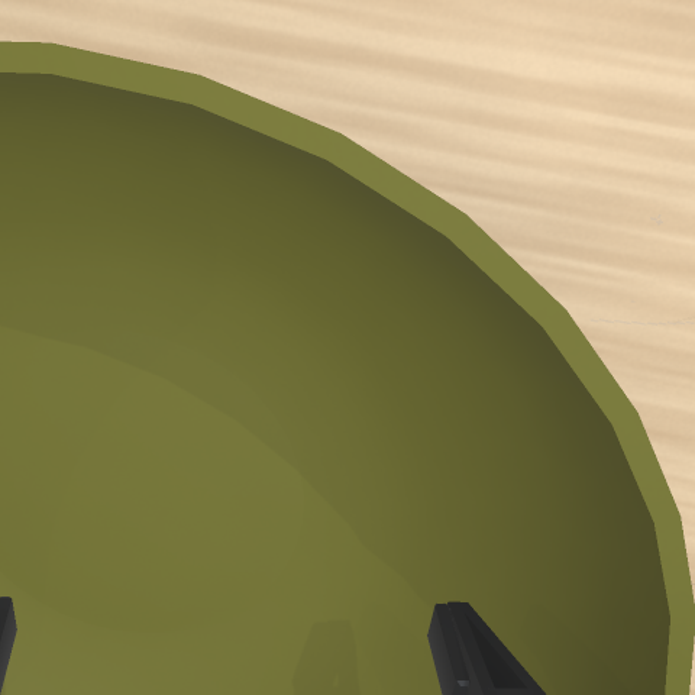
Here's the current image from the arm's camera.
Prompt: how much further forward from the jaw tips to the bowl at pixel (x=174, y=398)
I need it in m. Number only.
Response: 0.039

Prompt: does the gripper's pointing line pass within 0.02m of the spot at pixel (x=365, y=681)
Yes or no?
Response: No

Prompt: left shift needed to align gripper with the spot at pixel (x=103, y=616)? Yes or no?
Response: Yes

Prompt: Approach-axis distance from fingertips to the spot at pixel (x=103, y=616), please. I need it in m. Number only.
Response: 0.034

